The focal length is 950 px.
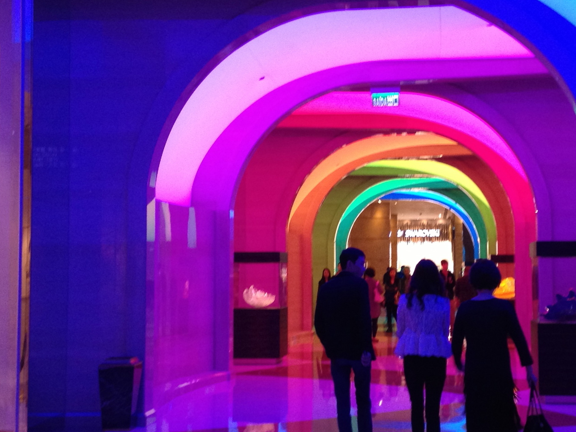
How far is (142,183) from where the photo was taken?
29.2 ft

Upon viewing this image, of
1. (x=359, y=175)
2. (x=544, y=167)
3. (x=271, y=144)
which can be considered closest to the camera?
(x=544, y=167)

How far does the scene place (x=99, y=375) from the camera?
336 inches

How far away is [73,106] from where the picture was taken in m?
9.06

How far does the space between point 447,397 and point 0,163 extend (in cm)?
541

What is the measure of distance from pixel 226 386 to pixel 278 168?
5.73m

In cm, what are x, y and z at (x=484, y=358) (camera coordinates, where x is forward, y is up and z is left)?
(603, -91, -126)

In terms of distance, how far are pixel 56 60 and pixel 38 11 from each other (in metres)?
0.52

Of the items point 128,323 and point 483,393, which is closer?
point 483,393

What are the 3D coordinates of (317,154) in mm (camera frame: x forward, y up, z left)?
(16591, 1073, -523)

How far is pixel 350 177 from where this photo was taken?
24907 mm

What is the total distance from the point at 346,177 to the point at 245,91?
13031mm

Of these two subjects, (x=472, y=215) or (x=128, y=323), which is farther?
(x=472, y=215)

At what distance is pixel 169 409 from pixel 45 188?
2.48m

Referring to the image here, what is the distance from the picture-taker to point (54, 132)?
9017 millimetres

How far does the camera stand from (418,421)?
677 centimetres

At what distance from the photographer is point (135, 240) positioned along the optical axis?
349 inches

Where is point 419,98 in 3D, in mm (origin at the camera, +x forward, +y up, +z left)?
(14225, 1767, -1974)

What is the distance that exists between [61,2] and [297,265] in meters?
12.9

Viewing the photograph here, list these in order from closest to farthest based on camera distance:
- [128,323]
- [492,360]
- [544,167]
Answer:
[492,360] → [128,323] → [544,167]

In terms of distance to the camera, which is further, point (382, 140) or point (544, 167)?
point (382, 140)

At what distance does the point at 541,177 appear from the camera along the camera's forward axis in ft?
37.8

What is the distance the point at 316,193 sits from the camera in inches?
866
